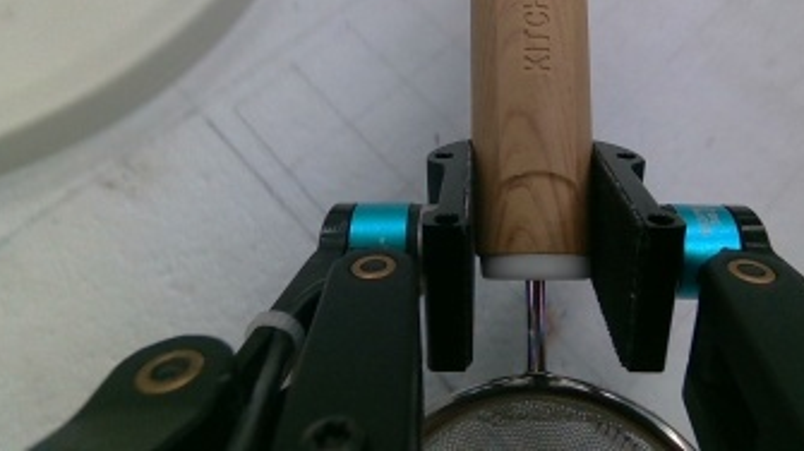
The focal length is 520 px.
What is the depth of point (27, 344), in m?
0.112
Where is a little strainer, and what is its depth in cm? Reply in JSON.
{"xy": [538, 409], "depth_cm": 8.2}
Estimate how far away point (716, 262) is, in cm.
6.8
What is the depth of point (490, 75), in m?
0.089
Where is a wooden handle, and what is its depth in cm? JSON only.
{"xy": [531, 39], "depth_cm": 8.8}
